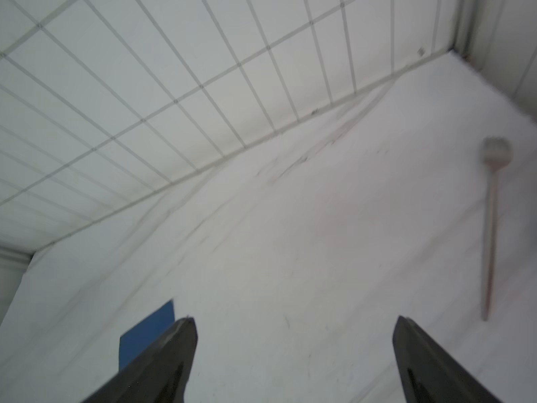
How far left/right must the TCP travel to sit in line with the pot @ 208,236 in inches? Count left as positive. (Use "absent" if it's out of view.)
absent
